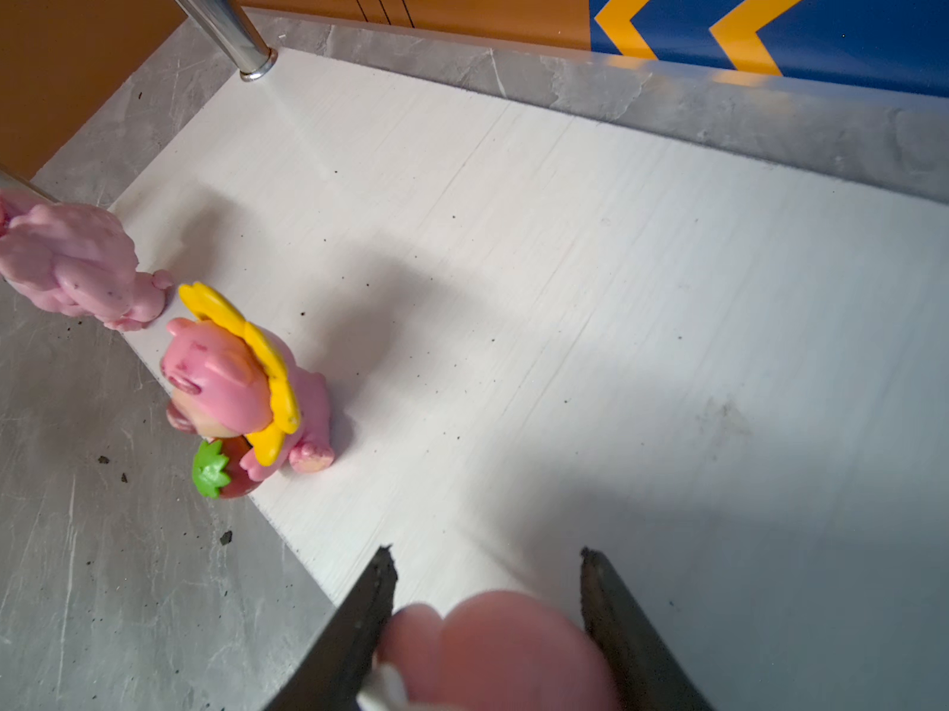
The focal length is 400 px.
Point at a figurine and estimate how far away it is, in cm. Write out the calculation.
Position in the image: (62, 250)
Endpoints: (51, 311), (80, 204)
Span in the image = √((80 − 51)² + (311 − 204)²) = 111 px
Actual span ≈ 4.5 cm
Depth = focal length × actual span / span in the image = 400 × 4.5 / 111 = 16.2 cm
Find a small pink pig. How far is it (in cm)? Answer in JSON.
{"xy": [213, 371], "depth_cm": 10.8}
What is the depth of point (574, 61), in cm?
29.0
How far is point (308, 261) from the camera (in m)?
0.192
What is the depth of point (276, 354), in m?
0.108
